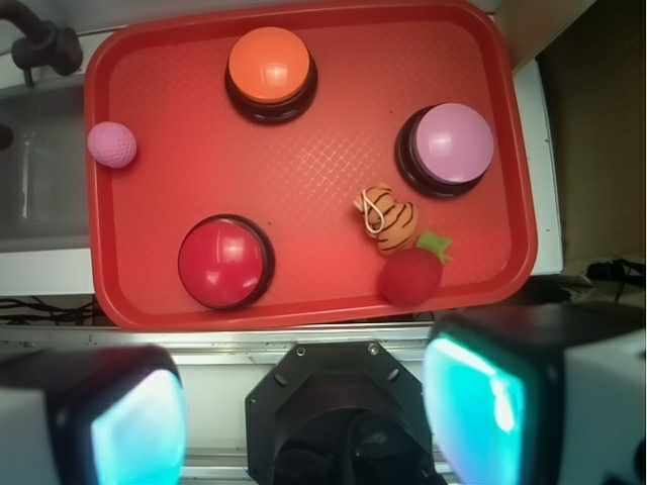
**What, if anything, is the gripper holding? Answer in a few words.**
Nothing

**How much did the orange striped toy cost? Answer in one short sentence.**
I can't tell the toy's price from the photo.

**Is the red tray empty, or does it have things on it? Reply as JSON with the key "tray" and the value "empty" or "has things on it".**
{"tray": "has things on it"}

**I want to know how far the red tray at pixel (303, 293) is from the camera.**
307 millimetres

